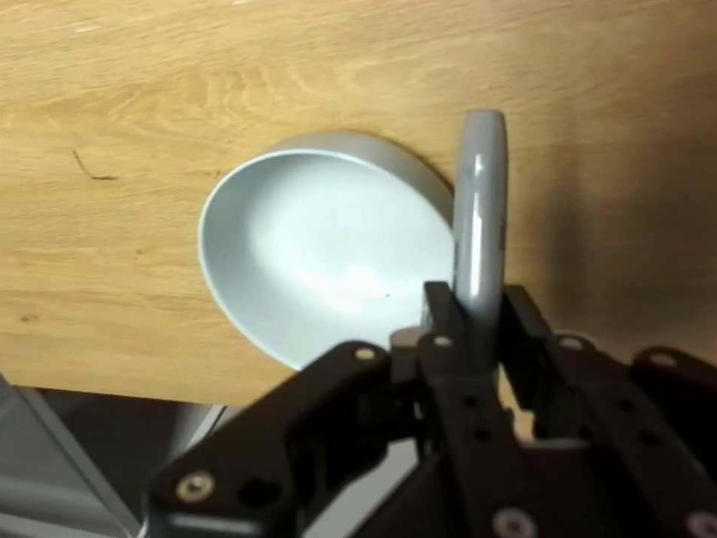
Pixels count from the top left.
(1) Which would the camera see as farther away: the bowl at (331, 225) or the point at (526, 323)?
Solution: the bowl at (331, 225)
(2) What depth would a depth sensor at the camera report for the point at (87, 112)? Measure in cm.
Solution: about 39.4 cm
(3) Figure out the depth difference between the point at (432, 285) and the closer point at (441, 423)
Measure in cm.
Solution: about 7.1 cm
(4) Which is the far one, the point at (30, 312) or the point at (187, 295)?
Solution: the point at (30, 312)
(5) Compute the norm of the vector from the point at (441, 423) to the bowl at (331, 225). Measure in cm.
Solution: about 29.3 cm
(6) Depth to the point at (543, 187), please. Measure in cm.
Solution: about 33.0 cm
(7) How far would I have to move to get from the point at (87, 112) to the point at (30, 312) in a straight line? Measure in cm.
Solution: about 26.1 cm
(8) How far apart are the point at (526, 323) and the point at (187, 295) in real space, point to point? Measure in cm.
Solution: about 38.4 cm
